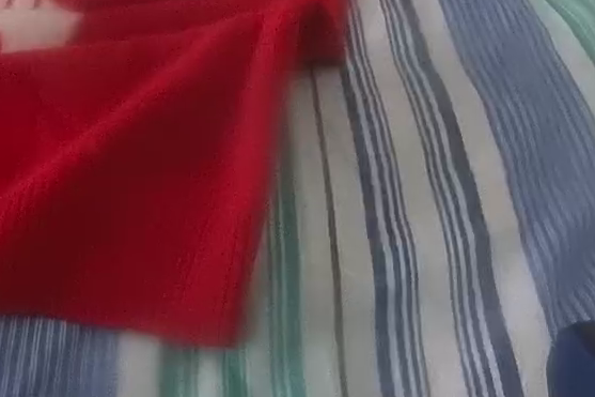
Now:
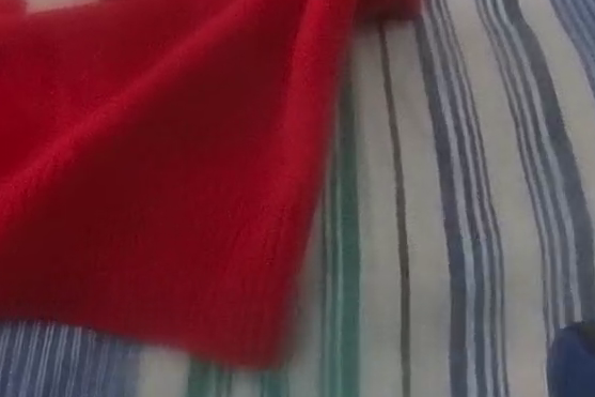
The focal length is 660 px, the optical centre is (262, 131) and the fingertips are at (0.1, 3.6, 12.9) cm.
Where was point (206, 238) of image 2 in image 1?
[172, 246]
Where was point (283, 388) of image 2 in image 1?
[241, 367]
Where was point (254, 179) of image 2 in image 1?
[211, 199]
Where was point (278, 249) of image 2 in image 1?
[234, 259]
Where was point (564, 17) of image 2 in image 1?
[468, 65]
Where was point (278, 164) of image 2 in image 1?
[231, 189]
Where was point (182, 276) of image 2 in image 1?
[152, 277]
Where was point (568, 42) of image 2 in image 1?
[471, 86]
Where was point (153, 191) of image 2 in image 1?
[125, 208]
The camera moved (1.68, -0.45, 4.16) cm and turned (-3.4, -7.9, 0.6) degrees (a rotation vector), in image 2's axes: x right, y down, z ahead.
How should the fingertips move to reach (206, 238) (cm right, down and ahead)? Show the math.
In image 1: (172, 246)
Lens distortion: small
Corrected for the turn = (172, 246) rotated by (3.4, 7.9, -0.6) degrees = (265, 206)
Shift in x = 265 − 206 = 59 px
Pixels from centre = 265 − 262 = 3 px
Depth = (focal length × move right − pixels from centre × move ahead) / shift = (660 × 1.68 − 3 × 4.16) / 59 = (1108.8 − 12.48) / 59 = 1096.32 / 59 = 18.6 cm
Right of the camera = (x − centre x) × depth / focal length = (206 − 262) × 18.6 / 660 = -1.6 cm
Down from the camera = (y − centre y) × depth / focal length = (238 − 131) × 18.6 / 660 = 3.0 cm
Offset = (right, down, depth) − fingertips = (-1.6, 3.0, 18.6) − (0.1, 3.6, 12.9) = (-1.7, -0.6, 5.7) cm
Between the fingers? no
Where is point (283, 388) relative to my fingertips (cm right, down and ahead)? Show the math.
In image 1: (241, 367)
Lens distortion: large, but it has little effect on this depth
Corrected for the turn = (241, 367) rotated by (3.4, 7.9, -0.6) degrees = (334, 325)
Shift in y = 325 − 388 = -63 px
Pixels from centre = 325 − 131 = 194 px
Depth = (focal length × move down − pixels from centre × move ahead) / shift = (660 × (-0.45) − 194 × 4.16) / (-63) = (-297 − 807.04) / (-63) = -1104.04 / (-63) = 17.5 cm
Right of the camera ≈ 0.6 cm
Down from the camera ≈ 7.2 cm
Offset = (right, down, depth) − fingertips = (0.6, 7.2, 17.5) − (0.1, 3.6, 12.9) = (0.5, 3.6, 4.6) cm
Between the fingers? no
